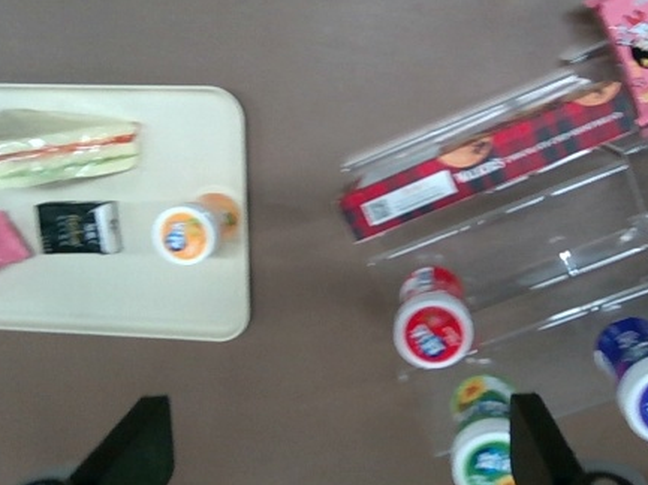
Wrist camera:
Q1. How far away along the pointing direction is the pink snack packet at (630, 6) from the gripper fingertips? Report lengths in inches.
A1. approx. 13.2 inches

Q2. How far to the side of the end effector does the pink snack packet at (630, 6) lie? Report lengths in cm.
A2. 20.9 centimeters right

